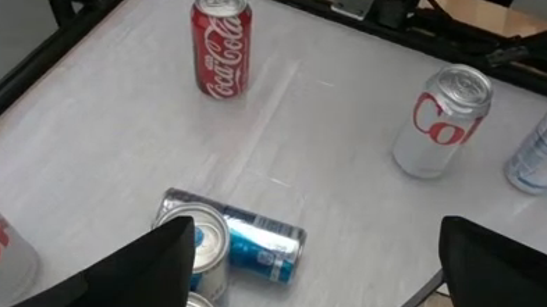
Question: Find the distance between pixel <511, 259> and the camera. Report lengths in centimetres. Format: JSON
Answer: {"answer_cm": 8.0}

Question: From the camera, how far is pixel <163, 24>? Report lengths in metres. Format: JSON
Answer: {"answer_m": 0.613}

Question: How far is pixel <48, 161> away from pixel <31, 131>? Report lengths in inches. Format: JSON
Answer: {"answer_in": 1.9}

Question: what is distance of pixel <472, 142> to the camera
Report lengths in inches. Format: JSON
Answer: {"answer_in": 21.4}

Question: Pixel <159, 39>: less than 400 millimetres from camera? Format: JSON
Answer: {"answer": false}

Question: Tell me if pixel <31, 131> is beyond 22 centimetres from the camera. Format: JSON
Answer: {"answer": true}

